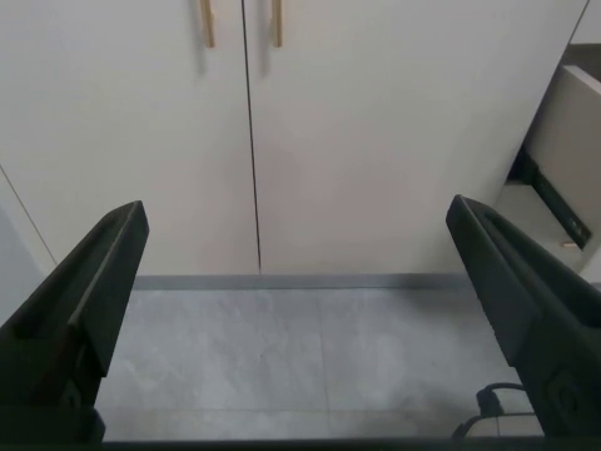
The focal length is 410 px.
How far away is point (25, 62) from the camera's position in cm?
49.8

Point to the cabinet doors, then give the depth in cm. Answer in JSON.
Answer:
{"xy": [244, 125], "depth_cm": 59.8}

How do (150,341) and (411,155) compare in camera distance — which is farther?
(150,341)

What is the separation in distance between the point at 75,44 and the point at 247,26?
0.712 ft

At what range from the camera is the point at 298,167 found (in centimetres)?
66.2

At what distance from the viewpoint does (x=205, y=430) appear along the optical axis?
0.739 metres

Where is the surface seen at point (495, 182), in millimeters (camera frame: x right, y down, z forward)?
(328, -73, 716)

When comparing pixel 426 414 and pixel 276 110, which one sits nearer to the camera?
pixel 276 110

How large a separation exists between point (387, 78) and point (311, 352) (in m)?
0.562

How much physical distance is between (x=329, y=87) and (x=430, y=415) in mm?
631

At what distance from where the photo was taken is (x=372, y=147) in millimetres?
646

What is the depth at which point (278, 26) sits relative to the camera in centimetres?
49.0

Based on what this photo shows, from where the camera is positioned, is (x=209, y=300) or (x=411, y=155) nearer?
(x=411, y=155)

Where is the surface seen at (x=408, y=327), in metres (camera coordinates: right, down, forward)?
(0.236, 0.224, 0.914)

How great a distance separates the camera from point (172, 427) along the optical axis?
2.420 ft

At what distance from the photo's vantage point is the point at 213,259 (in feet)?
2.637

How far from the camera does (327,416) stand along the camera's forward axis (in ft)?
2.551

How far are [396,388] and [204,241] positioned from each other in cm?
47.8
